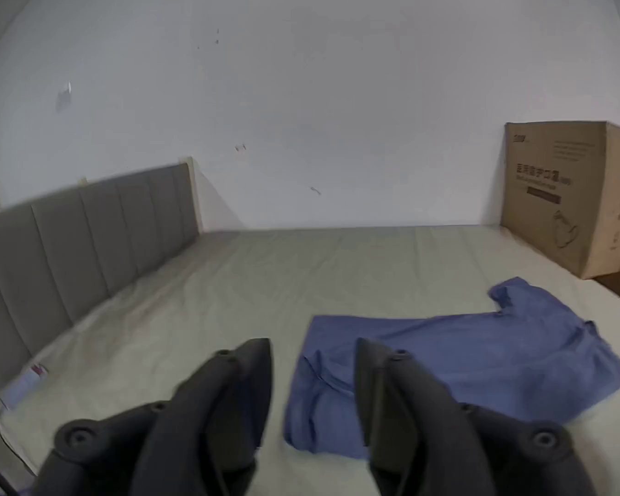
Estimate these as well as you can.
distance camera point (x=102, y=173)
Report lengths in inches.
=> 47.2 in.
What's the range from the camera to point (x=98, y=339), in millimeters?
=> 458 mm.
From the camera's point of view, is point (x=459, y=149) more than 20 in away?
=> Yep.
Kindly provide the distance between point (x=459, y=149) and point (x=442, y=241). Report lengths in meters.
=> 0.442 m.
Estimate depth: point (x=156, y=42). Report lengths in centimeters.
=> 90.4 cm.
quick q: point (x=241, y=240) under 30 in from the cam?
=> Nope.
